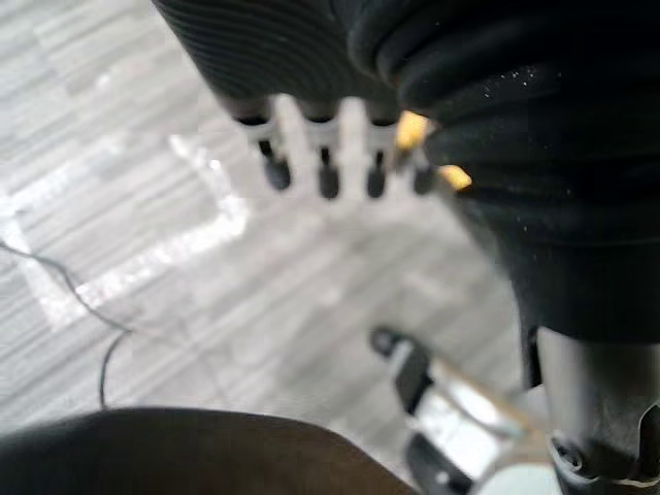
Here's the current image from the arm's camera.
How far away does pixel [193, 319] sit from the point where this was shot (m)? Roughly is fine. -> It's 0.53 m away.
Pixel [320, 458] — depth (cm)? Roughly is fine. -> Roughly 12 cm.
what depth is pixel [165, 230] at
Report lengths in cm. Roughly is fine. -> The camera is 58 cm from pixel [165, 230].
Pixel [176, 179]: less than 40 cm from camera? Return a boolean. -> false
